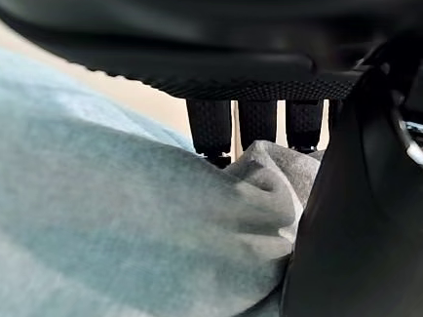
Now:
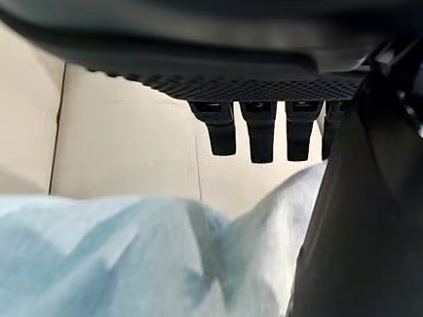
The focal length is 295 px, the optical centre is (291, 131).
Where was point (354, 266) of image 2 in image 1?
on the gripper
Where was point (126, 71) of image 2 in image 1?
on the gripper
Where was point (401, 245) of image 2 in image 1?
on the gripper
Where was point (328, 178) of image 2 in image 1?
on the gripper
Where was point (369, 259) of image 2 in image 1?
on the gripper
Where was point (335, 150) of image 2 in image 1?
on the gripper
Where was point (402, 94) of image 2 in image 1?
on the gripper
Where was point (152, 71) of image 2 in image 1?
on the gripper
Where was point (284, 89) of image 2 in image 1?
on the gripper
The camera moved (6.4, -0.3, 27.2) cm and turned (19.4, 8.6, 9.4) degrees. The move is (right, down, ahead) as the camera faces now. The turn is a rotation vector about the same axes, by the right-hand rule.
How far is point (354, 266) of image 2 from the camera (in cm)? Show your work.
Same point in image 1: it moves with the camera, so can't triangulate
Depth ≈ 7.1 cm
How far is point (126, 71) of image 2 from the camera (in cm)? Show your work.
Same point in image 1: it moves with the camera, so can't triangulate
Depth ≈ 6.2 cm
